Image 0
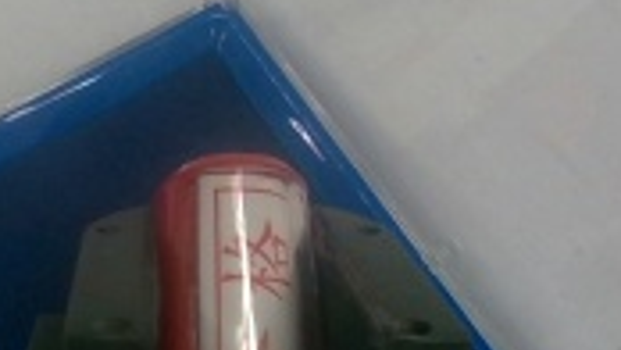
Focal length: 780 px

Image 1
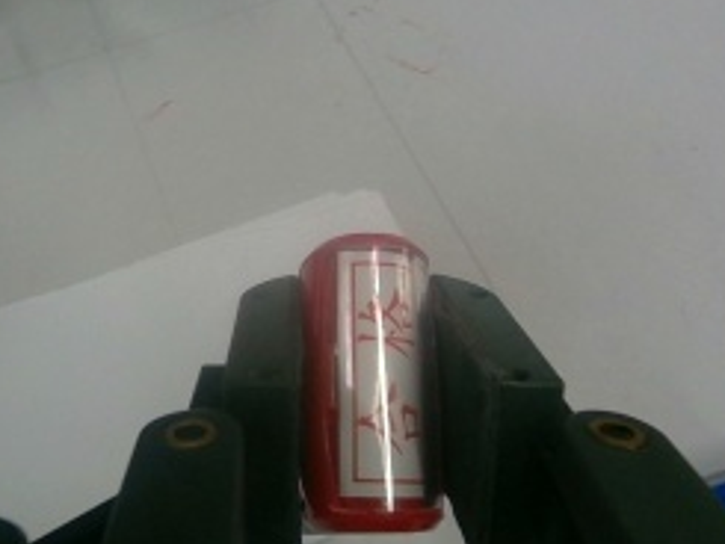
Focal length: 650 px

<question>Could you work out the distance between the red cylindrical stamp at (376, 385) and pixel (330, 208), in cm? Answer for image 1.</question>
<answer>15</answer>
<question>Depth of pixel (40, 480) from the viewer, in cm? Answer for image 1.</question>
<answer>18</answer>
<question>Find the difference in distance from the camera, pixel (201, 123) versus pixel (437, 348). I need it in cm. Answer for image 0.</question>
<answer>8</answer>
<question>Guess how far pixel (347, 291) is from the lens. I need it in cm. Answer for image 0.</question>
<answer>8</answer>
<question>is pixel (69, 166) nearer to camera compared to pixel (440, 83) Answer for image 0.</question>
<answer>yes</answer>
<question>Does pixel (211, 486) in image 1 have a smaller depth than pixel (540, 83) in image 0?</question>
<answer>yes</answer>
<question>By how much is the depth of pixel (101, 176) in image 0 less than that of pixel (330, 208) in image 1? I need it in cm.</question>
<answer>9</answer>
